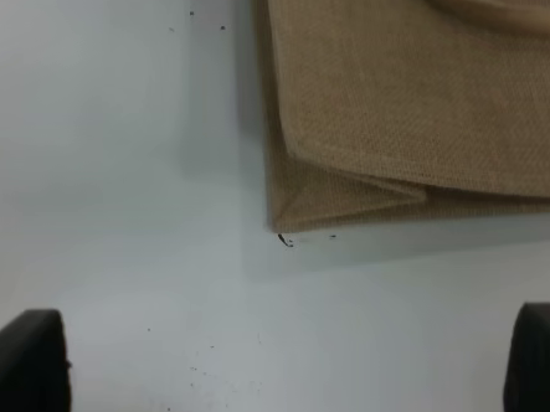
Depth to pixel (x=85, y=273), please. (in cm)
34.8
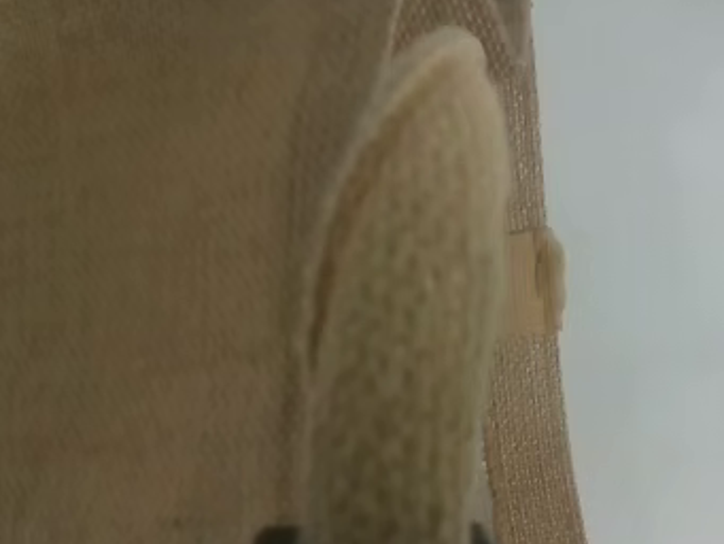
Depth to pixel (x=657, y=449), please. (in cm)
41.2
